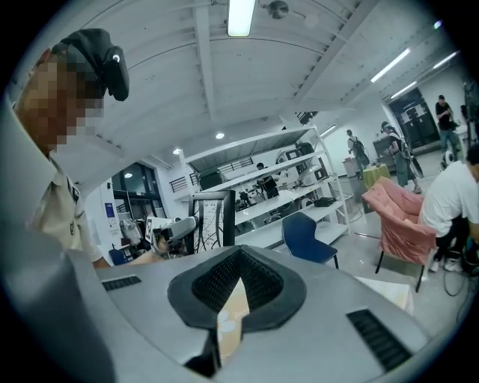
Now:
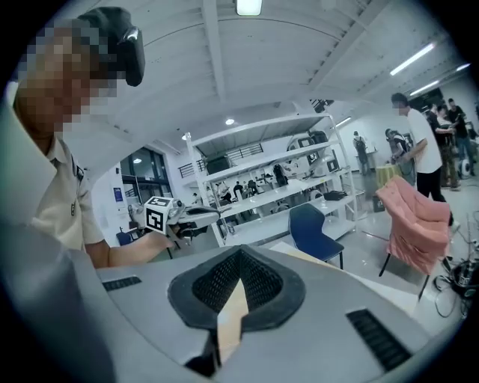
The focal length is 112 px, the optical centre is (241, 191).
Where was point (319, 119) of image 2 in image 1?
[304, 131]
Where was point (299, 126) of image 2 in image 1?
[286, 140]
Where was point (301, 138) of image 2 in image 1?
[289, 150]
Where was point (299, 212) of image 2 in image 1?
[292, 220]
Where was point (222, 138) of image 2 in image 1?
[214, 155]
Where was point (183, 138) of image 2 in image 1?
[175, 152]
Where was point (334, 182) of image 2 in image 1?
[323, 190]
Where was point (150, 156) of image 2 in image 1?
[141, 171]
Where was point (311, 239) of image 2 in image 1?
[305, 246]
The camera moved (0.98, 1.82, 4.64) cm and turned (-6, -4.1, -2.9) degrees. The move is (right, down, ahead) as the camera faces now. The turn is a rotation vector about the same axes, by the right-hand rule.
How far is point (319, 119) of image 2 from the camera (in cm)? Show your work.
Same point in image 1: (304, 131)
Lens distortion: too large to triangulate
Depth by eye ≈ 116.4 cm
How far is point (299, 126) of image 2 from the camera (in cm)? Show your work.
Same point in image 1: (286, 140)
Lens distortion: too large to triangulate
Depth by eye ≈ 133.0 cm
